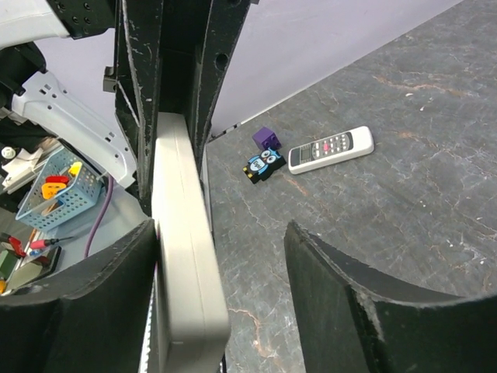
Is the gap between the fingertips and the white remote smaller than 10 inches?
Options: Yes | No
No
